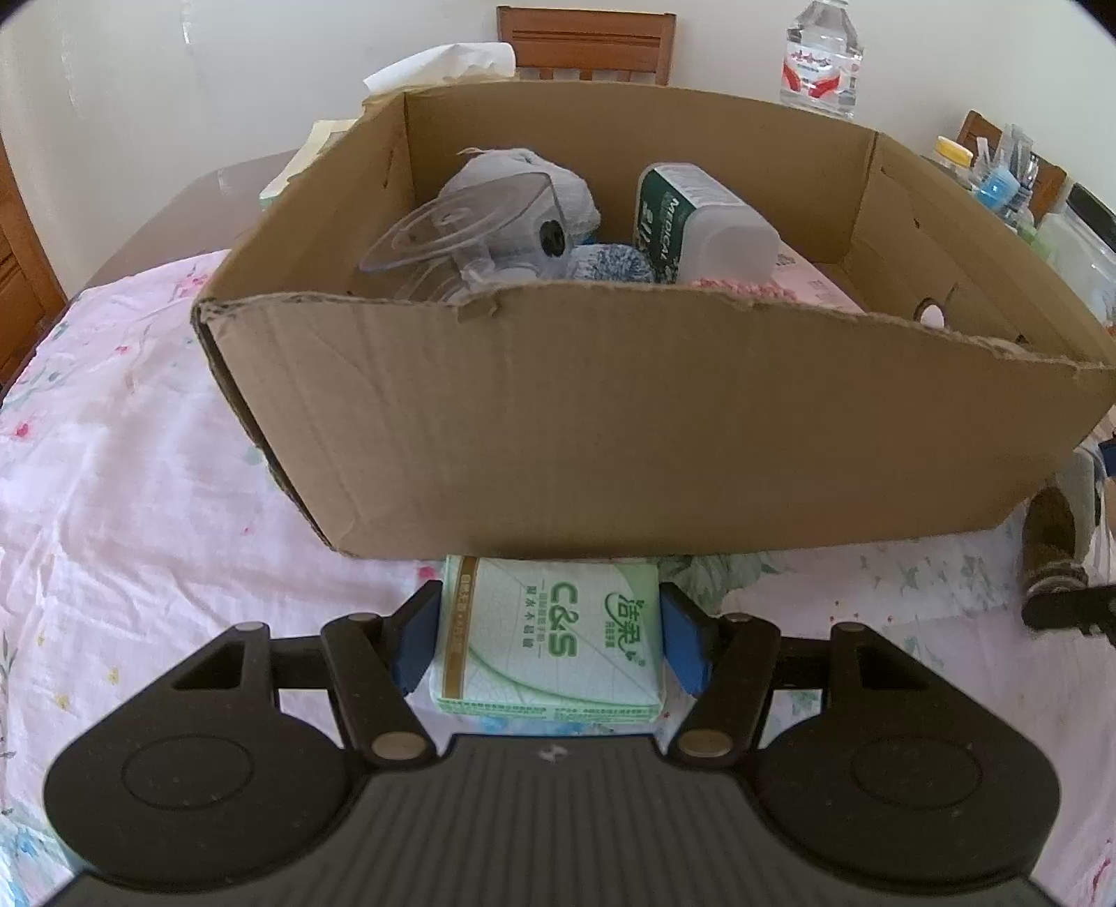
Please work out how wide the green tissue pack is. In cm, please. Just the number. 6.0
Tell me the distance between the camera and the cardboard box. In cm, please. Just the number. 11.0
What's the distance from my viewpoint to the green tissue pack? In cm, please. Just the number. 13.3
